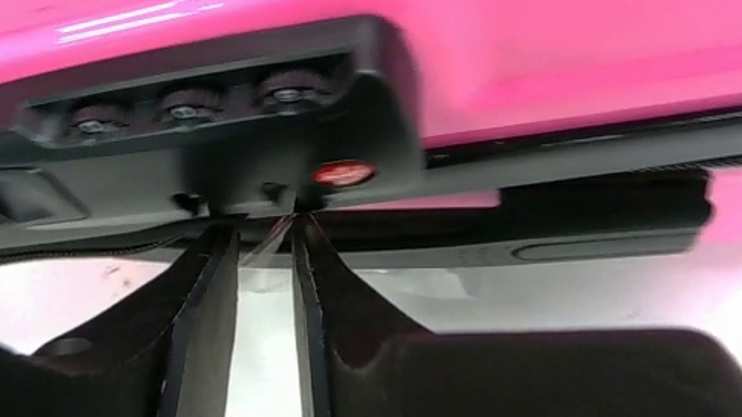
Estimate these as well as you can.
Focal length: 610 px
- Would you say the luggage at (115, 14) sits to the left of the gripper?
- yes
- If the goal is to move the gripper away from the black lock at (190, 121), is the correct sideways direction left or right?
- right
- To place the black lock at (190, 121) at the luggage at (115, 14), would a person move it down or up in the picture?
- up
